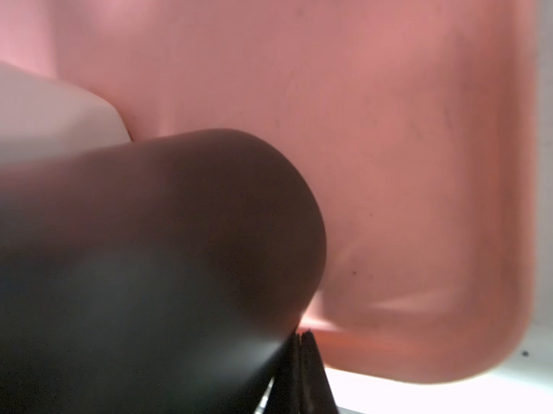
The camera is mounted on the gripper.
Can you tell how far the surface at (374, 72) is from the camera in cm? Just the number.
6.4

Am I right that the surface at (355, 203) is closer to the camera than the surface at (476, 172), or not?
Nope.

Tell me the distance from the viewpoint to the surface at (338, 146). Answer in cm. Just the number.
7.7

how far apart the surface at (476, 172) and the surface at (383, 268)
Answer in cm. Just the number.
4.0

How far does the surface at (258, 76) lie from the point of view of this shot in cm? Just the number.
8.1

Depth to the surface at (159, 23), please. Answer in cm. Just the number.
9.2

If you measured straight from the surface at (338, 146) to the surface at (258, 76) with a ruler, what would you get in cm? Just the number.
3.4

